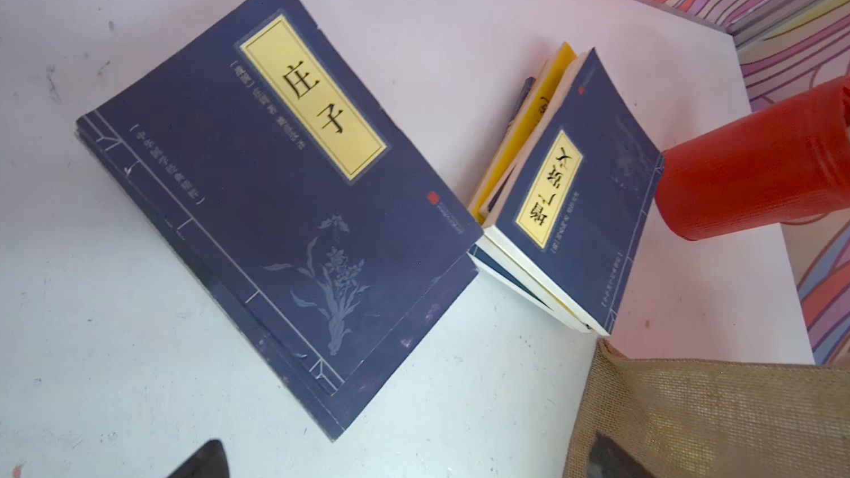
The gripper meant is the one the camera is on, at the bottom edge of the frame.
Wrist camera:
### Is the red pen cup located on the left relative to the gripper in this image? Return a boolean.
False

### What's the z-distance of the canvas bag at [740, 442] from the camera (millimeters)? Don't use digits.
Two hundred forty-five millimetres.

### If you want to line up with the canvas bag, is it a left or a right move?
Right.

